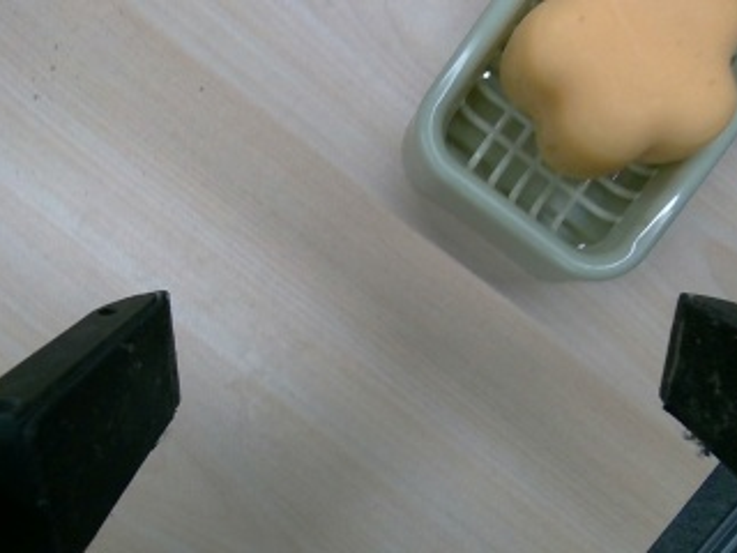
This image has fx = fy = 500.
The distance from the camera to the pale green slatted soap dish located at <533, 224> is 6.1 inches.
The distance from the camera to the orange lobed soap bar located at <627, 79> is 5.2 inches.
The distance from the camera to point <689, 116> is 5.2 inches.
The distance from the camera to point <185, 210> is 7.5 inches.
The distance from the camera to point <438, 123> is 6.3 inches.
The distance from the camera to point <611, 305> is 7.4 inches.
